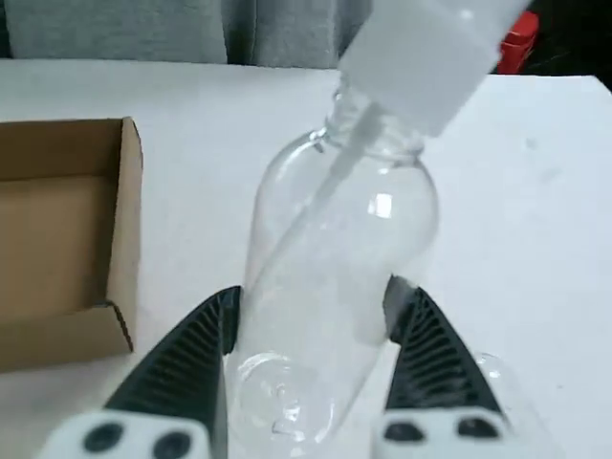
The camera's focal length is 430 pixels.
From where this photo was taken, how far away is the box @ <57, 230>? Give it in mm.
292 mm
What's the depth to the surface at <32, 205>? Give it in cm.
30.2 cm
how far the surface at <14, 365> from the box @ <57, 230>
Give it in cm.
10.1 cm
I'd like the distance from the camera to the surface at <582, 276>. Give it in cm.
32.9 cm
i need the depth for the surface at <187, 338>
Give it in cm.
10.4 cm
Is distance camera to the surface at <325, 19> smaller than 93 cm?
yep
